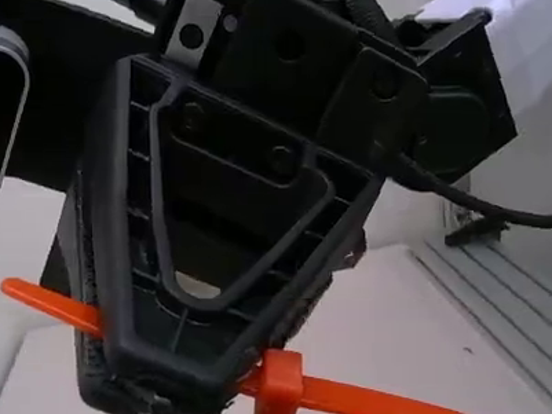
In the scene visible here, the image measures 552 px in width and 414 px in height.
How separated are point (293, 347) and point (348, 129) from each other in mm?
656

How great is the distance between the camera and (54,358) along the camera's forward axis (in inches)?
32.69

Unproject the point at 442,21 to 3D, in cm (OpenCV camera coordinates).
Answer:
(7.4, -8.2, 24.6)

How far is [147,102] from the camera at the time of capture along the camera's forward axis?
118 mm

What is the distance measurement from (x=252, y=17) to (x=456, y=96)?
0.378 ft

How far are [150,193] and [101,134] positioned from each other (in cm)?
2.5

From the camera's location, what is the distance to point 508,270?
78.6 centimetres

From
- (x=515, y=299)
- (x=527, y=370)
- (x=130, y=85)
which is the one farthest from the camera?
(x=515, y=299)

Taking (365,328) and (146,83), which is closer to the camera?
(146,83)

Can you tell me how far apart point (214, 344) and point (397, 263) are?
0.875m

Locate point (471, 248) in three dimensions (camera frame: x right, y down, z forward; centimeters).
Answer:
(31.8, 6.8, 87.2)

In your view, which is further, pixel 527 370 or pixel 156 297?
pixel 527 370

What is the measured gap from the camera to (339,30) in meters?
0.135

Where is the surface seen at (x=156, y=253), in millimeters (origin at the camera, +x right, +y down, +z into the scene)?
(-19, 7, 84)

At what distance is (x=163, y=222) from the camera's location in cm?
8.8

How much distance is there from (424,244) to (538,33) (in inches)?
28.51

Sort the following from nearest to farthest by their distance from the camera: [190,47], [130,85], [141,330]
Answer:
1. [141,330]
2. [130,85]
3. [190,47]

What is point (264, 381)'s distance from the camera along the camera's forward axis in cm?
8.2

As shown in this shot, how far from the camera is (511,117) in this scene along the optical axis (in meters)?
0.242

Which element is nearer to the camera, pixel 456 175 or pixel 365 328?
pixel 456 175

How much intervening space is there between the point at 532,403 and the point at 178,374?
0.615m

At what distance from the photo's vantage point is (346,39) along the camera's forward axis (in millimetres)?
136

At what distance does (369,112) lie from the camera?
0.132 metres
